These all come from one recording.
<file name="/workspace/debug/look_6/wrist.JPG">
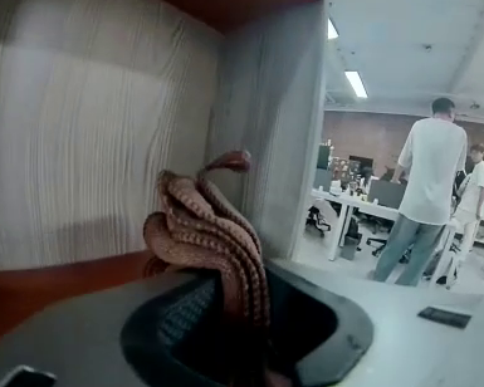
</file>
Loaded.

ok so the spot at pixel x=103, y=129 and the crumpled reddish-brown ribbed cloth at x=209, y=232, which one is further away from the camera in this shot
the spot at pixel x=103, y=129
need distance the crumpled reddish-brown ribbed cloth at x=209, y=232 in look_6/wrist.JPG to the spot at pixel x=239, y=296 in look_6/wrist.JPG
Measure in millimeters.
38 mm
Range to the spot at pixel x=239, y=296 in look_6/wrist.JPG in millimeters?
94 mm
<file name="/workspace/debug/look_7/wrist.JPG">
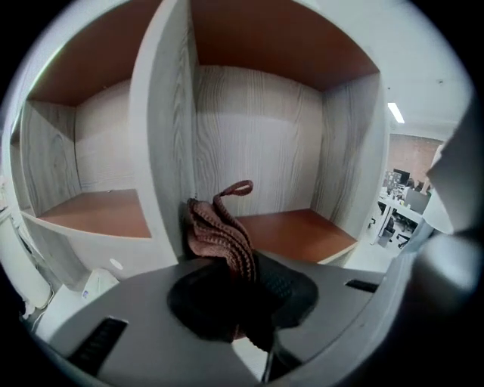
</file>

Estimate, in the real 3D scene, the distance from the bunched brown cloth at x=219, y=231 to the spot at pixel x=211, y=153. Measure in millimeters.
131 mm
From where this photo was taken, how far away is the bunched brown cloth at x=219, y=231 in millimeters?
87 mm
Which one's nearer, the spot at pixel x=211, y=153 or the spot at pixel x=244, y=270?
the spot at pixel x=244, y=270
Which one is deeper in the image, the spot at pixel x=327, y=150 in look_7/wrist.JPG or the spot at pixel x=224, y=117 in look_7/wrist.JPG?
the spot at pixel x=327, y=150 in look_7/wrist.JPG
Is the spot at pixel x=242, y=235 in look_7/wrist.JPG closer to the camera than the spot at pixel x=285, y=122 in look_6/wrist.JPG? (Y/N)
Y
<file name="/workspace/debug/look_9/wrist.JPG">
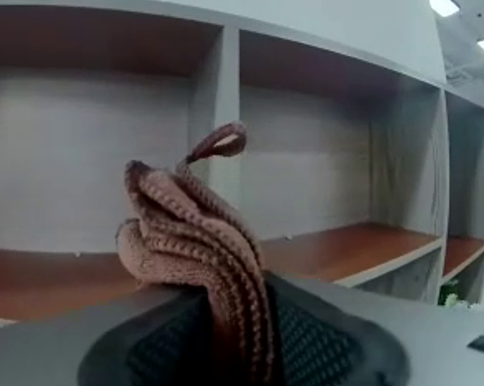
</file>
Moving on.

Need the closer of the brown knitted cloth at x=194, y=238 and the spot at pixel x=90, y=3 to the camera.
the brown knitted cloth at x=194, y=238
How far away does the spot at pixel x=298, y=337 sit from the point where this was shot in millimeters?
87 mm
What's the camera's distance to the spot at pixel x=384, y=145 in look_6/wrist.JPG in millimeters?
3897 mm
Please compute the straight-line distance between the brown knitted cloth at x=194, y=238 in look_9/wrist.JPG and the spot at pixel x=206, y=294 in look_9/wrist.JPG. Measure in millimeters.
25 mm
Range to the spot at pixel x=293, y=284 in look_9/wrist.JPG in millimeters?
102 mm
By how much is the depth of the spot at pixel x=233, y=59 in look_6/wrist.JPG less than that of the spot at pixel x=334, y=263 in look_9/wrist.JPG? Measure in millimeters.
80 mm
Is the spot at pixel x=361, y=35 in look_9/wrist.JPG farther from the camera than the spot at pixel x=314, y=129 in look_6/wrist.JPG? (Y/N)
Y
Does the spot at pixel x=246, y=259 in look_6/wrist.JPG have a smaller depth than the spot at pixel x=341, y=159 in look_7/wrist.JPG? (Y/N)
Y
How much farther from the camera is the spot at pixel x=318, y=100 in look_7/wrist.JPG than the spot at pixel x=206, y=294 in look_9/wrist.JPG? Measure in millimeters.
70 mm
